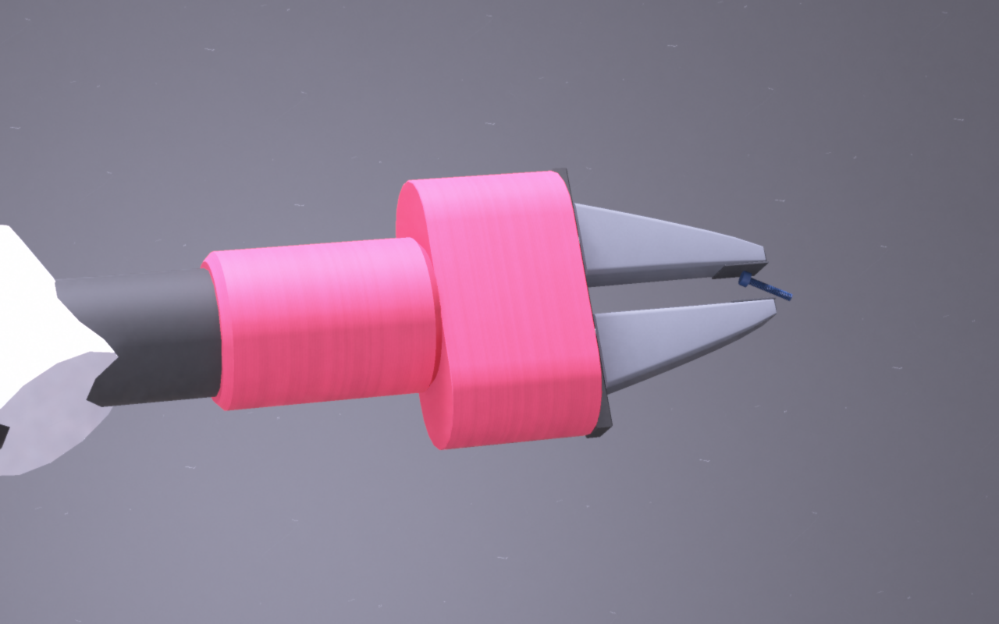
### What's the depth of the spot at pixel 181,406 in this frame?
5.8 feet.

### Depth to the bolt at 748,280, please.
2.7 feet.

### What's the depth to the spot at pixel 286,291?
2.5 feet.

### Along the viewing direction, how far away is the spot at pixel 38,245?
6.0 feet.

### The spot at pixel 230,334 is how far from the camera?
2.5 feet.

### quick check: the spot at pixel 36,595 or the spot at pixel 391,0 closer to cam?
The spot at pixel 36,595.

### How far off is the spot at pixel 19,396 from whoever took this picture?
2.4 feet.

